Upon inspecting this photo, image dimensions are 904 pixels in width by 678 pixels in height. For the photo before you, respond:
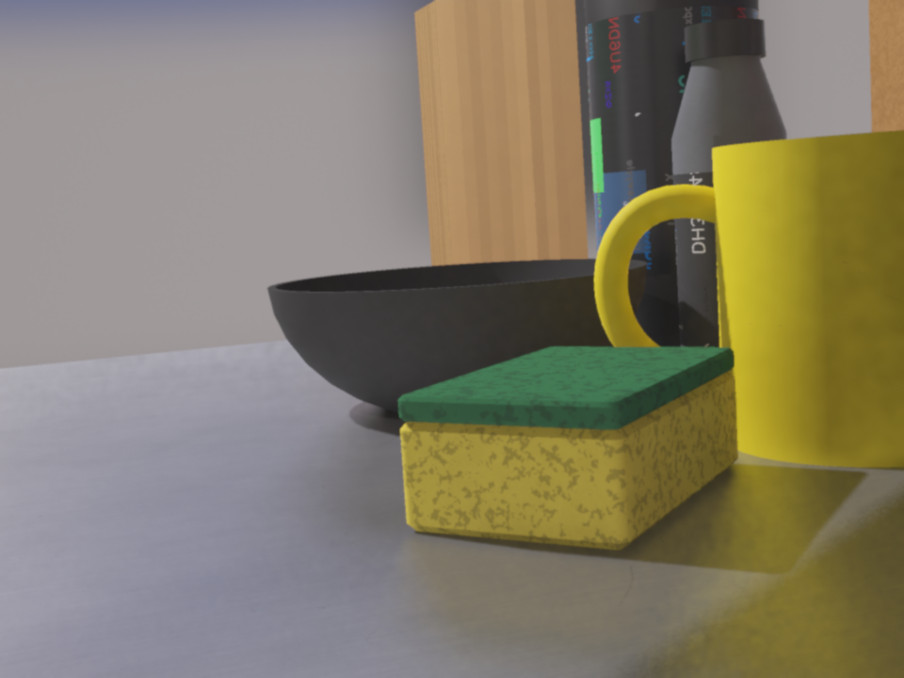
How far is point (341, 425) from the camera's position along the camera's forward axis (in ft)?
1.395

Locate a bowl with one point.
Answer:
(439,323)

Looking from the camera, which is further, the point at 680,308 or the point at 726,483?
the point at 680,308

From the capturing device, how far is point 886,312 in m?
0.307

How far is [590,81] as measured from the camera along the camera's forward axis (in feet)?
1.730

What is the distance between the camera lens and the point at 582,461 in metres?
0.255

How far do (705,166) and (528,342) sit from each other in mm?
105

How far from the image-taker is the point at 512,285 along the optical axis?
38.6cm

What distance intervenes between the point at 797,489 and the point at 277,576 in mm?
131

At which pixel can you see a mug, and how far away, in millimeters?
(795,291), 317 millimeters

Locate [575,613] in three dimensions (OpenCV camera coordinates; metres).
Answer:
(0.023, 0.051, 0.219)

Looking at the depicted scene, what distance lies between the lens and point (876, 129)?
254.9 cm

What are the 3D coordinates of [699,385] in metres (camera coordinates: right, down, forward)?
(0.062, 0.012, 0.296)

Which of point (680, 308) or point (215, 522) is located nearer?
point (215, 522)

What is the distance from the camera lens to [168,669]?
204 mm

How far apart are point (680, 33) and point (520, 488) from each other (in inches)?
11.46

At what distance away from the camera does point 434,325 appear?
38.8 cm

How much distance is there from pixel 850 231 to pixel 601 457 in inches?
4.10

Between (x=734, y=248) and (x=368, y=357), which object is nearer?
(x=734, y=248)
